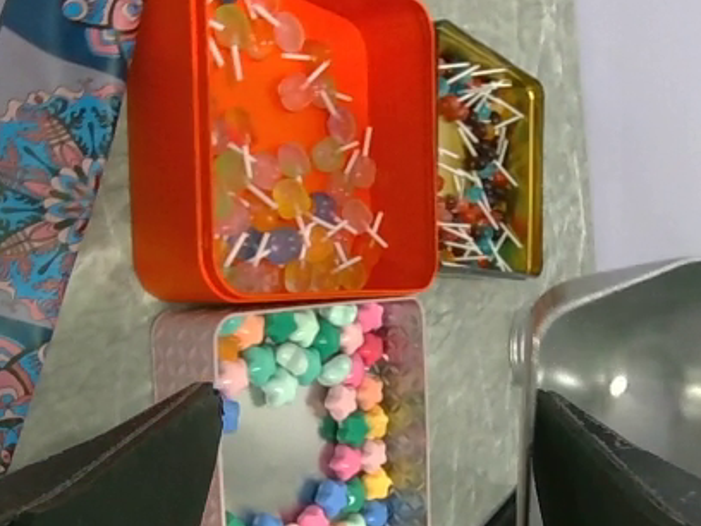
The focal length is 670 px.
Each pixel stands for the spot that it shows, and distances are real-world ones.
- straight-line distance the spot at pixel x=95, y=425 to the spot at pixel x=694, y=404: 0.258 m
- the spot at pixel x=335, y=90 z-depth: 0.442 m
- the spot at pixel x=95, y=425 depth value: 0.317 m
